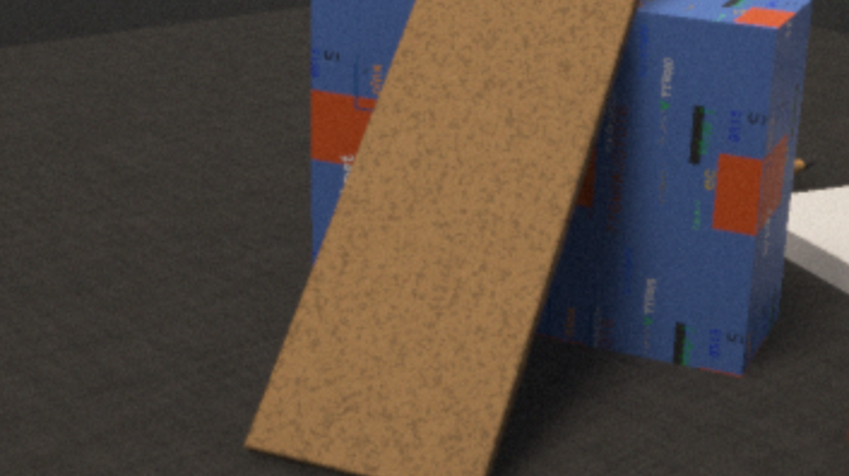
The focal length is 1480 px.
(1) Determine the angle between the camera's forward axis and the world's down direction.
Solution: 69°.
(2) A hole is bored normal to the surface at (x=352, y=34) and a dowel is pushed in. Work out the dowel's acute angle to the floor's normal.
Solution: 90°.
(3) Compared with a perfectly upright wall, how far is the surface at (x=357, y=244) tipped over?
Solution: 44°.
